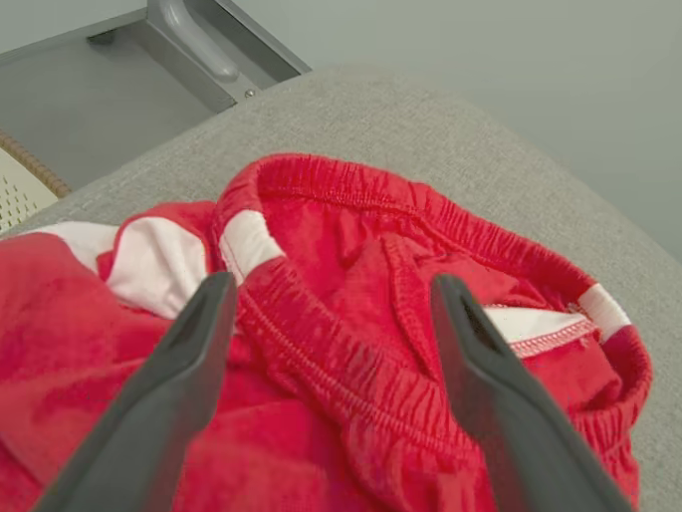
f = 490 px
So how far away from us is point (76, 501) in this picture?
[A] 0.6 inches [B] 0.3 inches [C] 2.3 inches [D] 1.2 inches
[C]
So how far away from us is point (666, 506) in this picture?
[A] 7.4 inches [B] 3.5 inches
[A]
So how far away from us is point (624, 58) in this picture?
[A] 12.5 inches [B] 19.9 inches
[B]
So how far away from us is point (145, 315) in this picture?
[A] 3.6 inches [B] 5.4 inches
[B]
